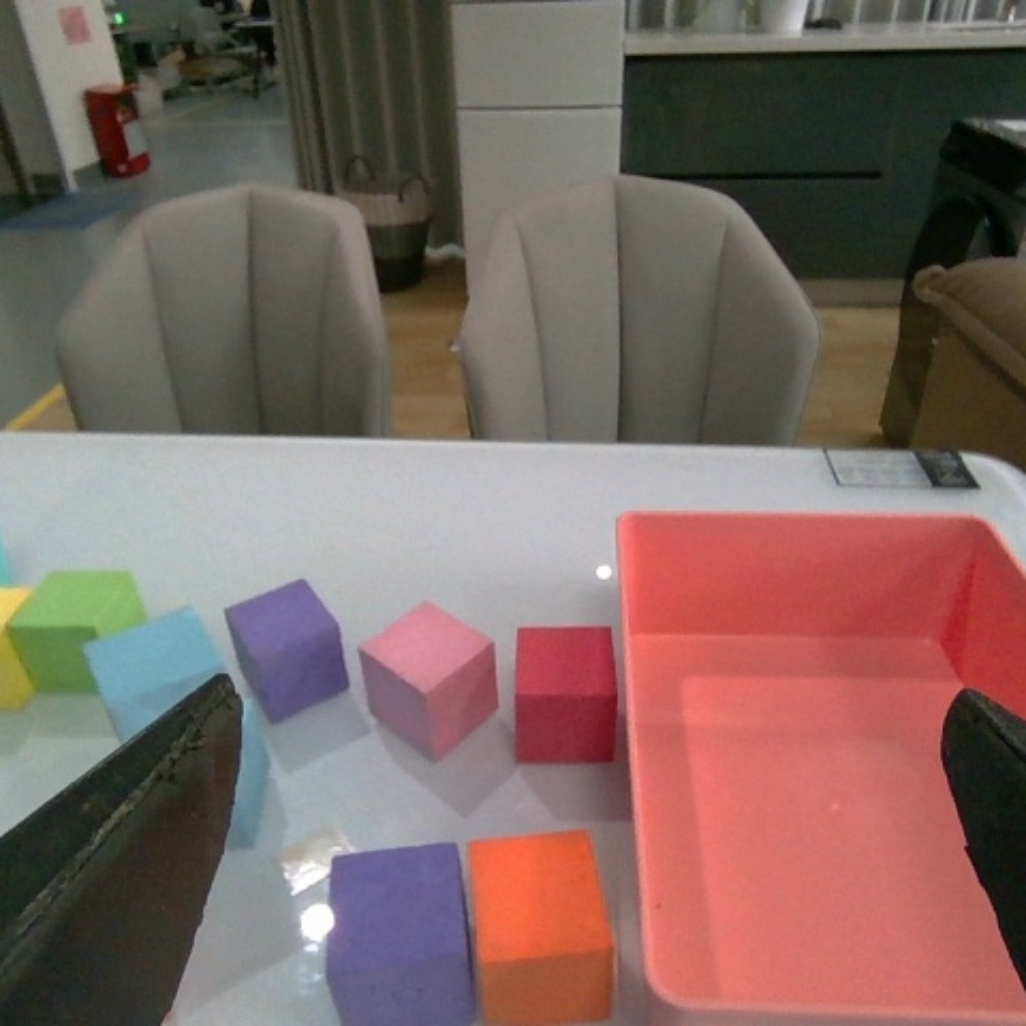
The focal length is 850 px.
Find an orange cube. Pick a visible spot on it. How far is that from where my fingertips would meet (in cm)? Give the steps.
Where the fingertips would meet: at (589, 714), depth ≈ 10.0 cm
Orange cube: at (543, 935), depth ≈ 37.1 cm
Forward = object depth - fingertip depth = 37.1 - 10.0 = 27.1 cm
Right of the fingertips ≈ 0.2 cm
Down from the fingertips ≈ 15.8 cm
Straight-line distance = √(forward² + right² + down²) = √(27.1² + 0.2² + 15.8²) = 31.4 cm
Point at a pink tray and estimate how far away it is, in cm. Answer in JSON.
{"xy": [804, 650], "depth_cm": 61.4}
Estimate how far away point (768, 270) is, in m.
1.002
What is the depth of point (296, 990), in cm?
42.0
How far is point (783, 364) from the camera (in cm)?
101.3
